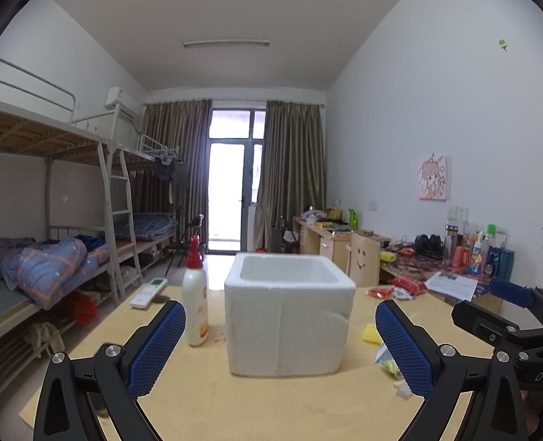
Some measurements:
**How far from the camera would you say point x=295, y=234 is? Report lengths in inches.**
132.3 in.

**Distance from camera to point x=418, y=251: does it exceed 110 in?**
No.

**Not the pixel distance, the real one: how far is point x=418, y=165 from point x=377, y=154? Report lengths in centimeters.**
69.5 cm.

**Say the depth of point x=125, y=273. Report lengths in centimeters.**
188.5 cm.

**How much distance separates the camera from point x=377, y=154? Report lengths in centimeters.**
212.0 cm.

